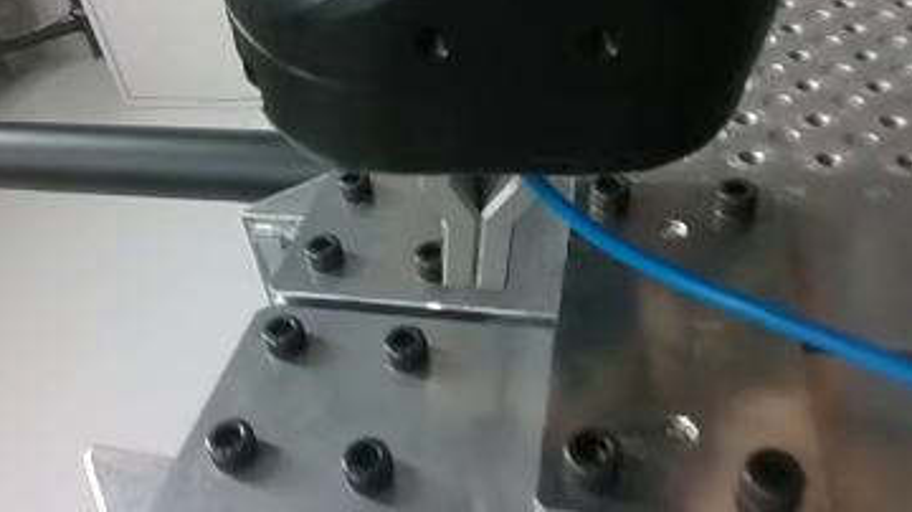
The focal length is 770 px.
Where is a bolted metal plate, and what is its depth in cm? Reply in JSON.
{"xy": [452, 416], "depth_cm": 16.1}
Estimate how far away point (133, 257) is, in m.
1.462
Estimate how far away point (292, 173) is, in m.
0.300
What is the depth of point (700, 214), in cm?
19.5
